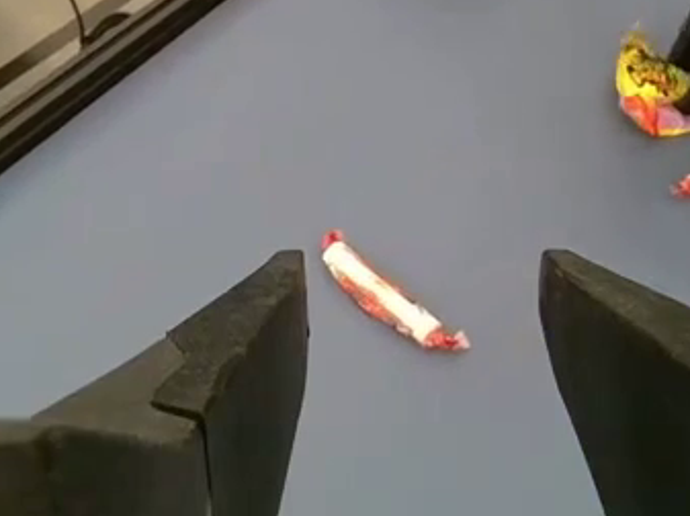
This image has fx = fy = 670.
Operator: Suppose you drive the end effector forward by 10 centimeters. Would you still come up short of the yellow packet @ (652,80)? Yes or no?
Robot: Yes
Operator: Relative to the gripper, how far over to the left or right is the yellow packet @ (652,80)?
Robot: Taken left-right from the claw, the yellow packet @ (652,80) is located 0.15 meters right.
